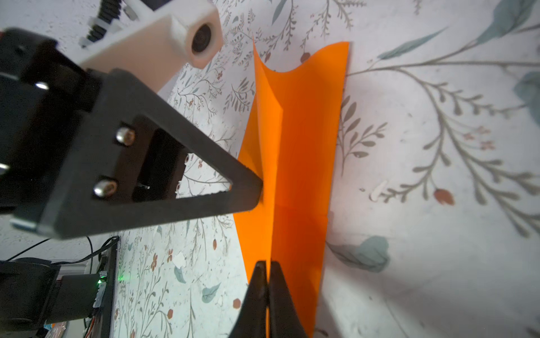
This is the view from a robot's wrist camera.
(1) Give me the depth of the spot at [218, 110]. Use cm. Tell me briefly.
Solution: The spot at [218, 110] is at a depth of 24 centimeters.
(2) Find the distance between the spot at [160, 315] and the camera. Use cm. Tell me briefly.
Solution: Along the camera's viewing axis, the spot at [160, 315] is 19 centimeters out.
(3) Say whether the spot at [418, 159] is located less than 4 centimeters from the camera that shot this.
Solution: no
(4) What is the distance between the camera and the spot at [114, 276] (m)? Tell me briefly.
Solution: From the viewpoint of this photo, the spot at [114, 276] is 0.34 meters away.
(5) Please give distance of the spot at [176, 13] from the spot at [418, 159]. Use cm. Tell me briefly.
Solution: Going straight from the spot at [176, 13] to the spot at [418, 159] covers 14 centimeters.
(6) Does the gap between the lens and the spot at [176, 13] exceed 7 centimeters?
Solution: yes
